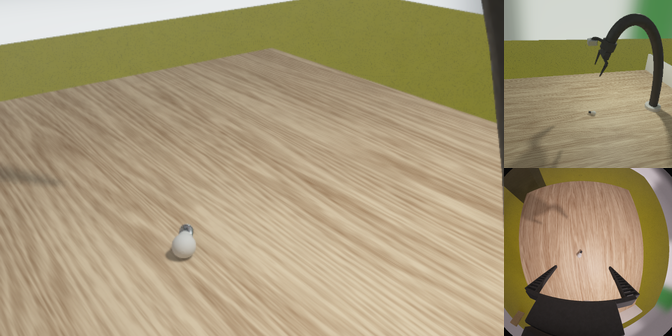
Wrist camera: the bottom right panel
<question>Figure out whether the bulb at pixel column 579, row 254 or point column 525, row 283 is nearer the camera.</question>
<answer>the bulb at pixel column 579, row 254</answer>
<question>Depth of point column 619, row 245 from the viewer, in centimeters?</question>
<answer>about 41.5 cm</answer>
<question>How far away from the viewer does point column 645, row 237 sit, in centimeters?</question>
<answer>about 142.6 cm</answer>
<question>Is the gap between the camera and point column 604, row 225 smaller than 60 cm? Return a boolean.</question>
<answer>true</answer>
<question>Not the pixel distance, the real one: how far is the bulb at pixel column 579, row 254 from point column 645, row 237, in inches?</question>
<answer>about 77.9 in</answer>
